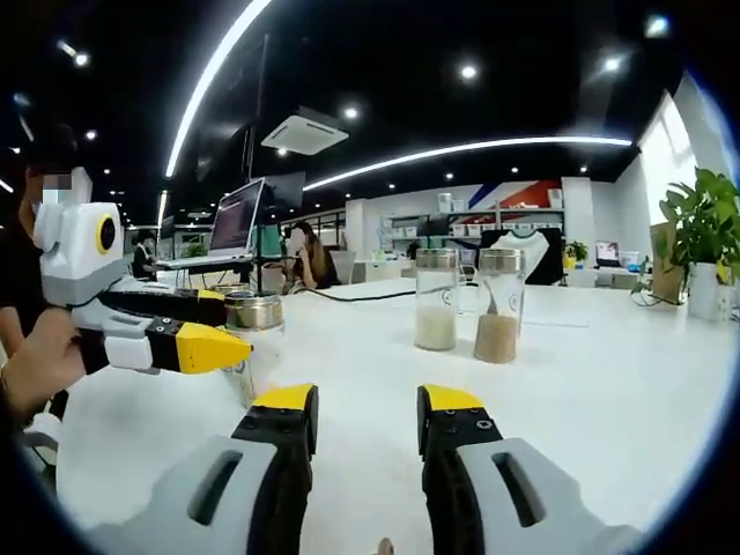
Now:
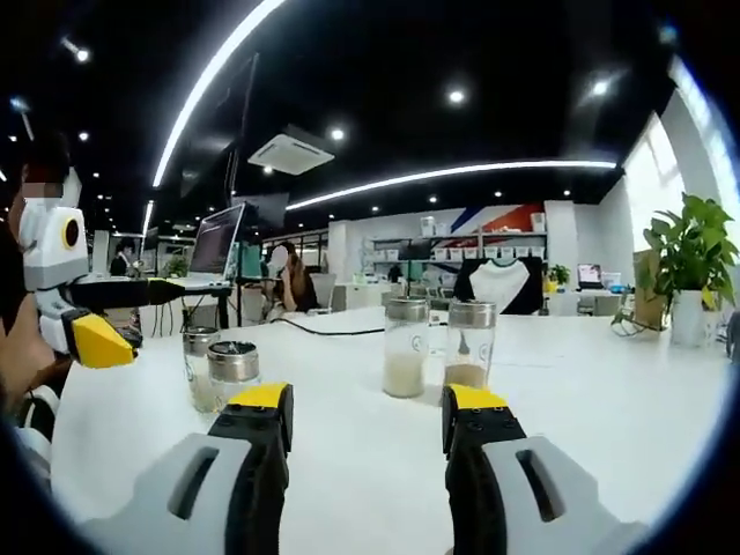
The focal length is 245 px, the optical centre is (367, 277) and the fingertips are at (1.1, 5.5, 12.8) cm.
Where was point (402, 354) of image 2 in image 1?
[434, 307]
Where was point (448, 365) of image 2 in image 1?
[480, 316]
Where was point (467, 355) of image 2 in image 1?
[496, 314]
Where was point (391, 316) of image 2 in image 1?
[422, 265]
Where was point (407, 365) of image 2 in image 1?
[439, 319]
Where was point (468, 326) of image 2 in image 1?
[498, 272]
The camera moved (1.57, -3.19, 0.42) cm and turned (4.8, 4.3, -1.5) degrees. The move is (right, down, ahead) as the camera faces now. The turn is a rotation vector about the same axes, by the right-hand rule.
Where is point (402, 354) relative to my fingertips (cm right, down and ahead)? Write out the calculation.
Same point in image 1: (434, 307)
Lens distortion: too large to triangulate
Depth ≈ 27.4 cm
Right of the camera ≈ 4.1 cm
Down from the camera ≈ 9.0 cm
From the fingertips = (right, down, depth) - fingertips = (4.1, 9.0, 27.4) - (1.1, 5.5, 12.8) = (3.0, 3.5, 14.6) cm
Between the fingers? no
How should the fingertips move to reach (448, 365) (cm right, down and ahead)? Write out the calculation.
Same point in image 1: (480, 316)
Lens distortion: too large to triangulate
Depth ≈ 24.8 cm
Right of the camera ≈ 8.9 cm
Down from the camera ≈ 9.8 cm
From the fingertips = (right, down, depth) - fingertips = (8.9, 9.8, 24.8) - (1.1, 5.5, 12.8) = (7.8, 4.3, 12.0) cm
Between the fingers? no
